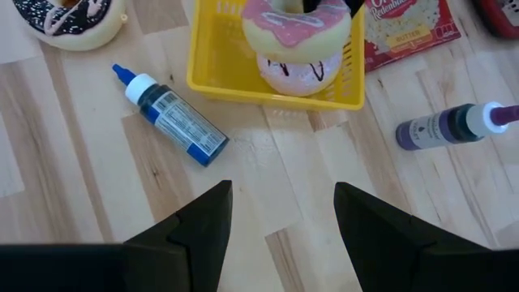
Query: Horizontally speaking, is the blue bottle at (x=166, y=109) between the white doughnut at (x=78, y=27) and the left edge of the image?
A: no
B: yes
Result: A: no
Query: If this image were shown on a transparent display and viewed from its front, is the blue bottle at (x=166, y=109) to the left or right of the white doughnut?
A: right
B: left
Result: A: right
